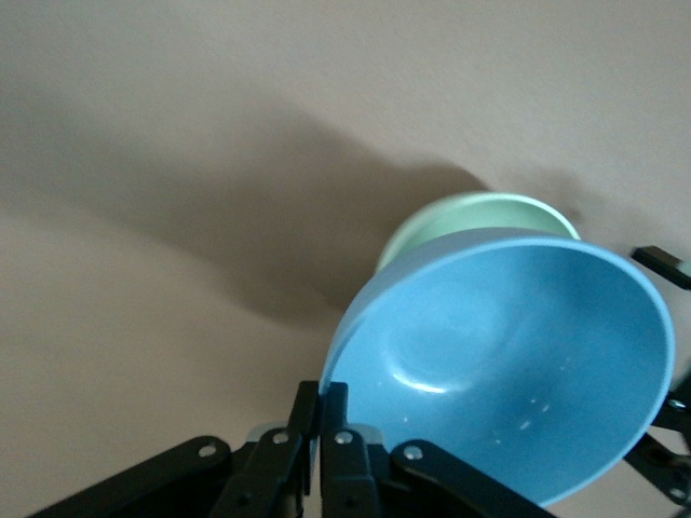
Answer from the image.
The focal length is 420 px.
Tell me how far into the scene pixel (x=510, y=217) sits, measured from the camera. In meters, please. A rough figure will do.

approx. 0.24 m

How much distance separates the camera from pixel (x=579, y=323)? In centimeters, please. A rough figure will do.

approx. 17 cm

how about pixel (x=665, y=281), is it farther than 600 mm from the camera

no

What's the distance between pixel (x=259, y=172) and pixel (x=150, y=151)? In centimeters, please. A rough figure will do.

approx. 7 cm

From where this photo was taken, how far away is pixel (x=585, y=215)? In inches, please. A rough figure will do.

approx. 12 in

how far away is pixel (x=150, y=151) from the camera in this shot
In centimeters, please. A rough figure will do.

approx. 25 cm

